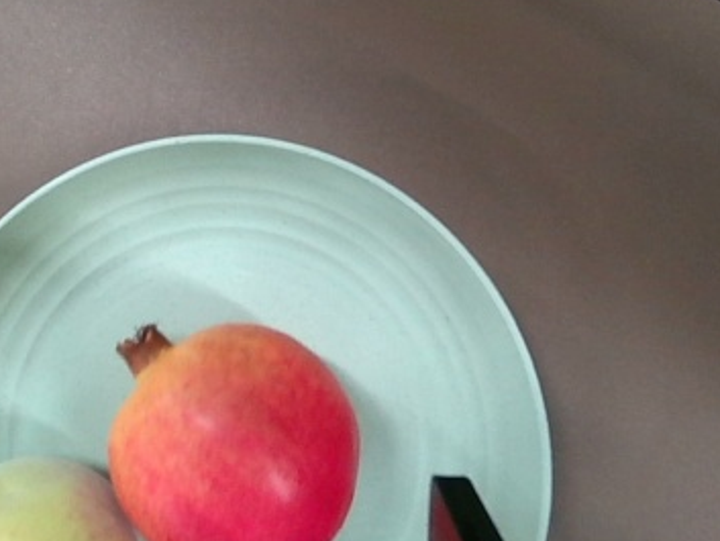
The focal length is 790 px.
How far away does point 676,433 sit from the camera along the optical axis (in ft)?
1.009

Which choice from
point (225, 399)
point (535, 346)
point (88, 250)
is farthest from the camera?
point (535, 346)

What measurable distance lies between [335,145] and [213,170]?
0.049m

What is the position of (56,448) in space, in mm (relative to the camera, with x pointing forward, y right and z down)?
(288, -113, 66)

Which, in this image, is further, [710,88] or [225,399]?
[710,88]

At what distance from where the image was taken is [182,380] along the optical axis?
0.780 ft

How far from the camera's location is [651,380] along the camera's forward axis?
1.008 feet

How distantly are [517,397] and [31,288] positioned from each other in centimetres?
17.9

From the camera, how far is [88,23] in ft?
0.964

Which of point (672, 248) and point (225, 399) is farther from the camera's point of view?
point (672, 248)

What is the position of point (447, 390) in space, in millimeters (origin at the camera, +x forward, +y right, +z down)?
(295, 31, 43)

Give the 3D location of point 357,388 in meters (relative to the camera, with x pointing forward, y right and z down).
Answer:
(0.296, -0.002, 0.043)

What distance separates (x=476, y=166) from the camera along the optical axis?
0.303 meters

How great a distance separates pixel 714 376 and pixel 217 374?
0.609 feet

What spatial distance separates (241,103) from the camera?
298mm

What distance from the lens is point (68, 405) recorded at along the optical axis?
0.288 m

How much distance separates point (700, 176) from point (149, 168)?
0.204m

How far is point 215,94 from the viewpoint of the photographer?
297 mm

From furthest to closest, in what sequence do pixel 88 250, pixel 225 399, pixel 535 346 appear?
pixel 535 346
pixel 88 250
pixel 225 399

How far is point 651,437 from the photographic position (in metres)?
0.307

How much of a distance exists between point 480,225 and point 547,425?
7.5cm

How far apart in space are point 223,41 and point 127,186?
6.9 centimetres
